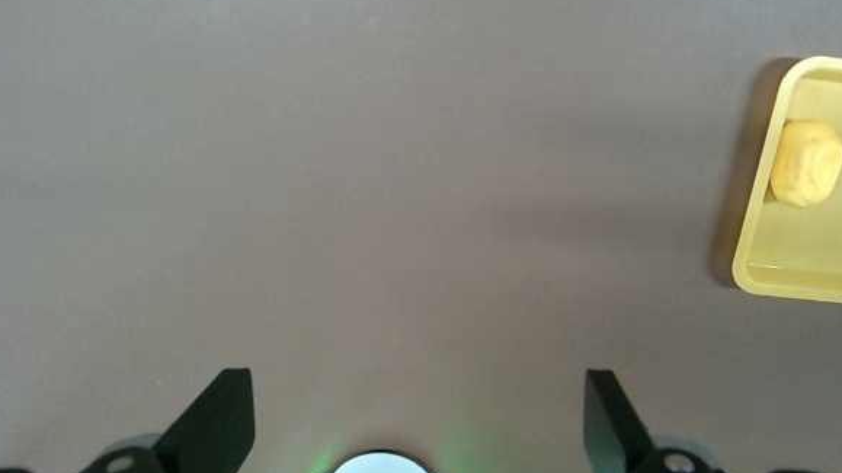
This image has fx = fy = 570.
Question: For this image, determine the depth of the potato located at 810,150.
Options: 26.7cm | 56.5cm
Answer: 56.5cm

Question: How long do you think the potato located at 810,150 is?
Options: 18.0cm | 8.9cm
Answer: 8.9cm

